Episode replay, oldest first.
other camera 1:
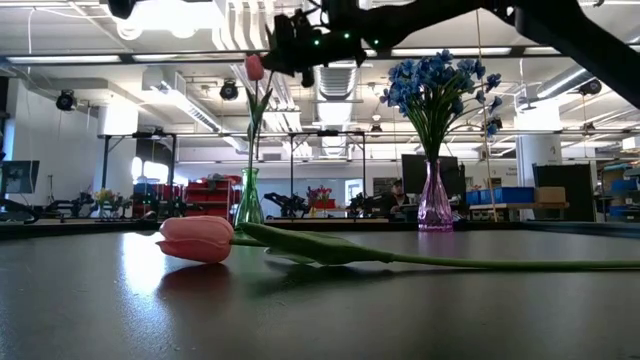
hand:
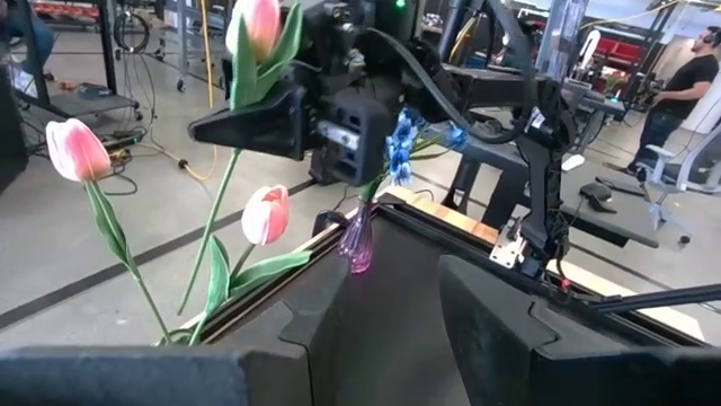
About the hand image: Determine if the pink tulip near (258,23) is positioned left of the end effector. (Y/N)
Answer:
Y
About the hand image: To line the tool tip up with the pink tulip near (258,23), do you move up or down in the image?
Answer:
up
